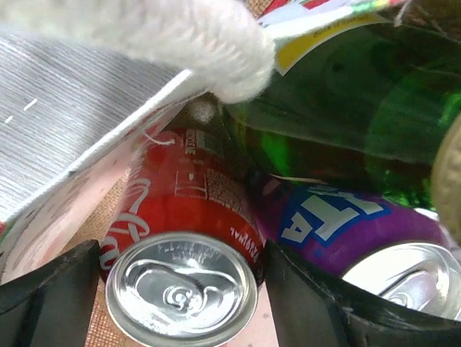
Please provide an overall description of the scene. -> The photograph is a close view of several drink containers gathered together, including a red can, a purple can and a green, see-through bottle. Dark gripper fingers reach in from the lower edge on either side of the red can. A pale, flexible edge and a thick white cord lie across the upper part of the view.
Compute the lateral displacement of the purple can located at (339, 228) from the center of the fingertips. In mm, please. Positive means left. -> -56
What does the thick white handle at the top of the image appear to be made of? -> Soft rope or woven fabric
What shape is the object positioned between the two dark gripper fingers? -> The object is cylindrical, with a round end facing the camera.
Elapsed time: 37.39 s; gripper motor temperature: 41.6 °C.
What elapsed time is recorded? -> The recorded elapsed time is 37.39 s.
